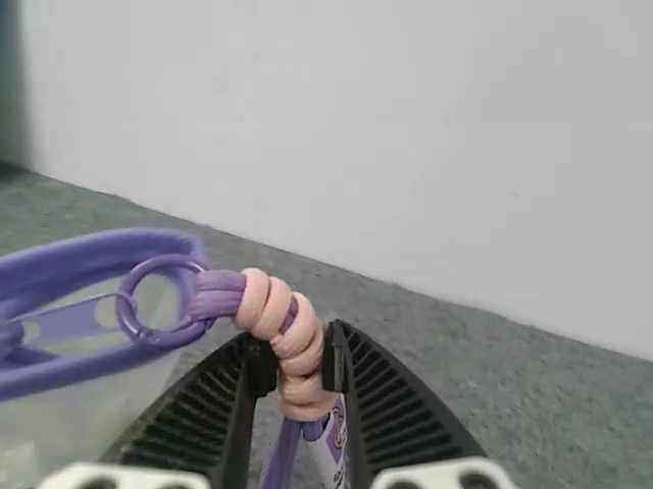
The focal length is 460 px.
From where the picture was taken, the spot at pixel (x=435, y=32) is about 385 mm away.
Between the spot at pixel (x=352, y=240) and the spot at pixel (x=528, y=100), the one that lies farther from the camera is the spot at pixel (x=352, y=240).
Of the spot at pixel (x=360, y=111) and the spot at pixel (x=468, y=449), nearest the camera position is the spot at pixel (x=468, y=449).
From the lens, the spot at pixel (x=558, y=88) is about 387 mm away.
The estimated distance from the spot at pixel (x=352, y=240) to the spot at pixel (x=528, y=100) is 208 mm.
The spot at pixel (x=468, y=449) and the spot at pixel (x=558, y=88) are 385 mm apart.
